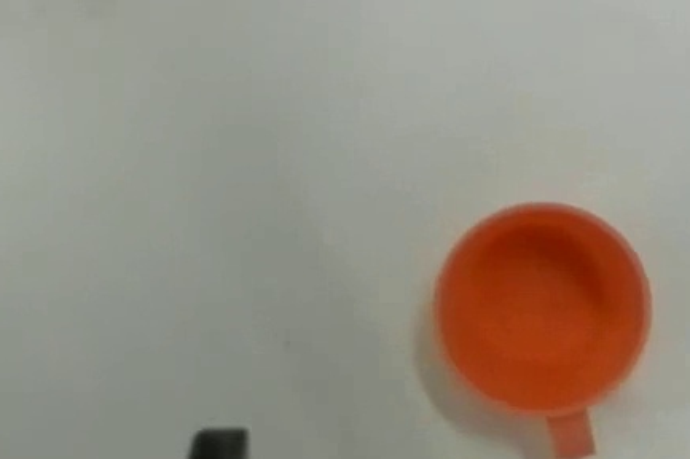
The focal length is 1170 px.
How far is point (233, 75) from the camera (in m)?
0.347
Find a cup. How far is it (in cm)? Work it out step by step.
Location: (544, 309)
Edge pixels: (494, 409), (589, 212)
Apparent size = sqrt((589 - 494)**2 + (409 - 212)**2) = 219 px
True size ~ 6.2 cm
Depth = focal length * true size / apparent size = 1170 * 6.2 / 219 = 33.1 cm
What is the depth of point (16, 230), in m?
0.364
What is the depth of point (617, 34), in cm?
33.4
